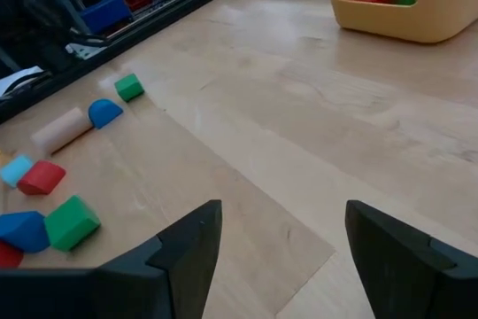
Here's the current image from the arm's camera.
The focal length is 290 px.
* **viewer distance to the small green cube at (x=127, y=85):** 371mm.
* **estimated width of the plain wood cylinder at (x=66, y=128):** 29mm.
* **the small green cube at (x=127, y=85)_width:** 30mm.
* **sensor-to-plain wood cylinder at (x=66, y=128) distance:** 341mm.
